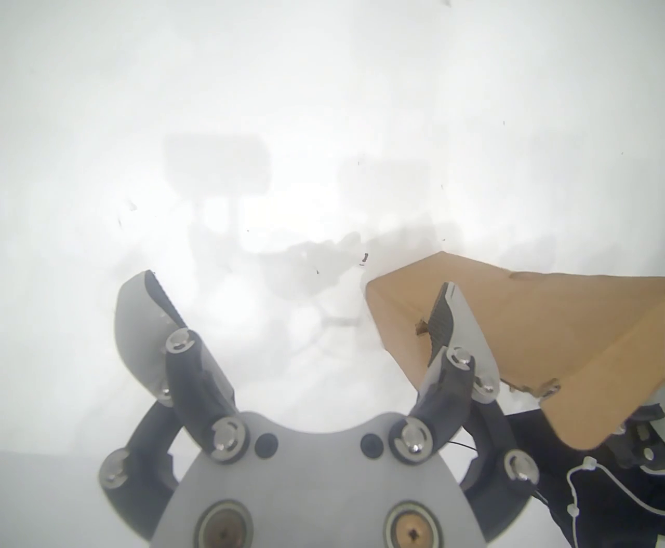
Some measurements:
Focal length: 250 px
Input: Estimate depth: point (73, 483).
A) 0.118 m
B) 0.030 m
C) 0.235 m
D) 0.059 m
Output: C
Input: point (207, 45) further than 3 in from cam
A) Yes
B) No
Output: A
